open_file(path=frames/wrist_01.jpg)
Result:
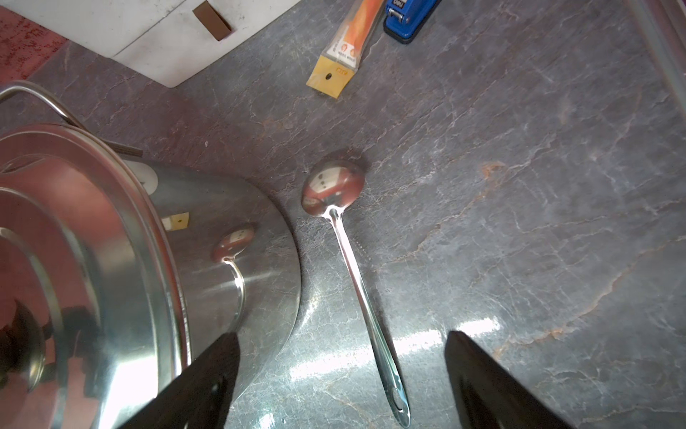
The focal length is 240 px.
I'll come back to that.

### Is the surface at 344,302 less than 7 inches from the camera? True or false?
false

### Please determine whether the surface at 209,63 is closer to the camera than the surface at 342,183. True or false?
false

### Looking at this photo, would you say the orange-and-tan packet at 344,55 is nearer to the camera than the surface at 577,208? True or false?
false

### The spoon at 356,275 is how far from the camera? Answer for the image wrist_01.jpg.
Around 10.3 inches.

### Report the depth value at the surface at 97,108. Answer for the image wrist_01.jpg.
15.5 inches, roughly.

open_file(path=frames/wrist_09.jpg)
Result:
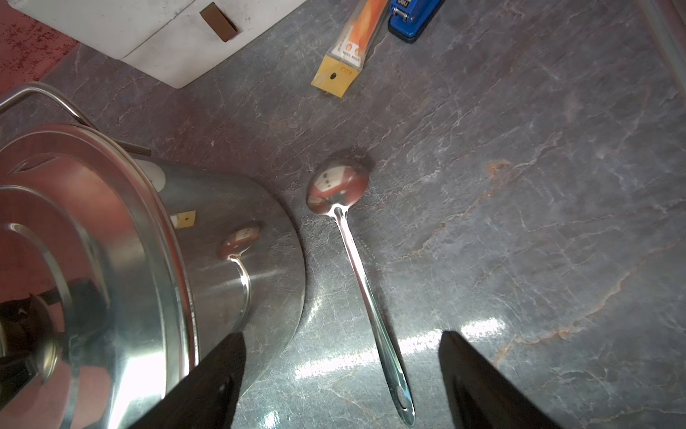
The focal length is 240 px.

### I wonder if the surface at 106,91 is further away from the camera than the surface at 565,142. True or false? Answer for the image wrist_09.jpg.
true

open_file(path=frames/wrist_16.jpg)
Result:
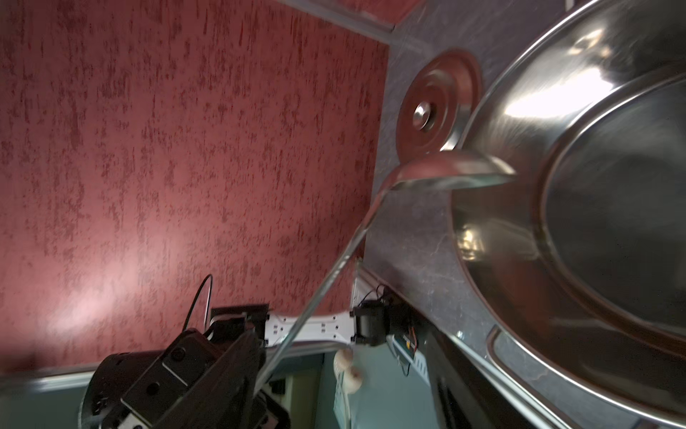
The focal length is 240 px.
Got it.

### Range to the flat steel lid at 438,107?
Roughly 20.8 inches.

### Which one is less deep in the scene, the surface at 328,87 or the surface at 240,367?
The surface at 240,367 is nearer.

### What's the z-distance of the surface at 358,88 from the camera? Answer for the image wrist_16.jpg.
The depth is 31.5 inches.

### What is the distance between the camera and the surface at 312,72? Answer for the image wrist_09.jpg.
Looks like 11.5 inches.

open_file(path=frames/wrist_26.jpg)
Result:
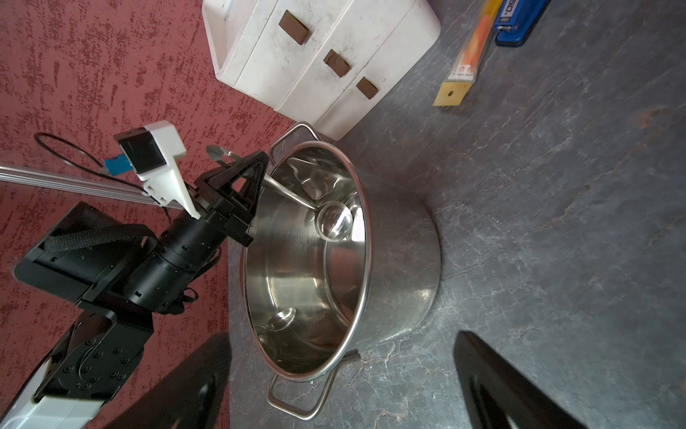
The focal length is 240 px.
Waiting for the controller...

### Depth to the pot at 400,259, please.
I'd say 9.6 inches.

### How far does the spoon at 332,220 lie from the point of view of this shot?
Estimated at 17.6 inches.

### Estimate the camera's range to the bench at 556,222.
It's roughly 9.9 inches from the lens.

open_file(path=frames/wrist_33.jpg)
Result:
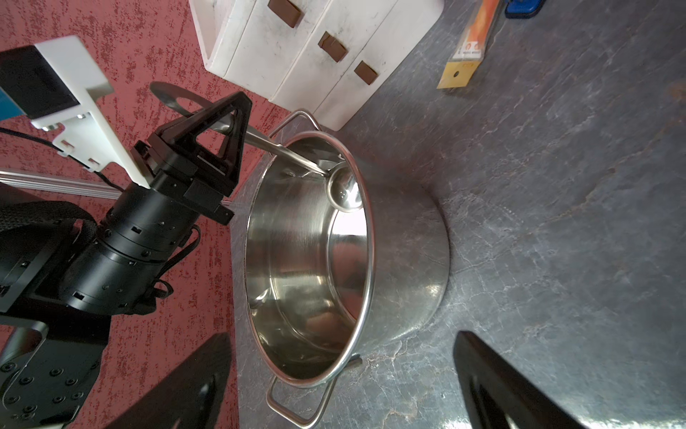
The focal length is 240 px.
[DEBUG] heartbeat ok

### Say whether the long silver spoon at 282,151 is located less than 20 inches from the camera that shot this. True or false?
true

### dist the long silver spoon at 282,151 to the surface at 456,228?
roughly 9.4 inches

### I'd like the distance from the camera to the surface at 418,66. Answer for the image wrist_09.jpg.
I'd estimate 10.0 inches.

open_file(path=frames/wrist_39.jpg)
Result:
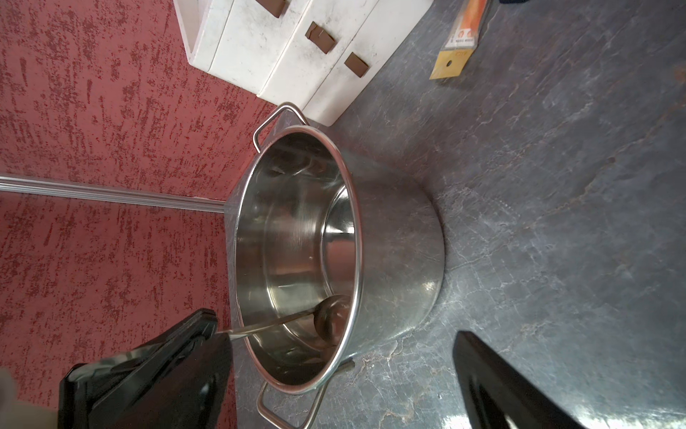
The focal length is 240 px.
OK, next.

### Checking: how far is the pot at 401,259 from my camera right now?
Depth: 8.7 inches.

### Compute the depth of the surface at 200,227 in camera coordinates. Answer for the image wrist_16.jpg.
Looks like 27.5 inches.

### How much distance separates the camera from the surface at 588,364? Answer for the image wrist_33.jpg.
Roughly 8.3 inches from the viewpoint.

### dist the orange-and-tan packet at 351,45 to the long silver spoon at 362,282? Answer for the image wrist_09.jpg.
Just about 9.5 inches.

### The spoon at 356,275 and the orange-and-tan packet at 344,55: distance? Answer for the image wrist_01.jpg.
Straight line: 8.8 inches.

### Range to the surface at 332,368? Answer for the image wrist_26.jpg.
8.8 inches or so.

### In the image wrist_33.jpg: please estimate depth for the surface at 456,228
Close to 12.2 inches.

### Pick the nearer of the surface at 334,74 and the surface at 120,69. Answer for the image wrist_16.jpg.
The surface at 120,69, it seems.

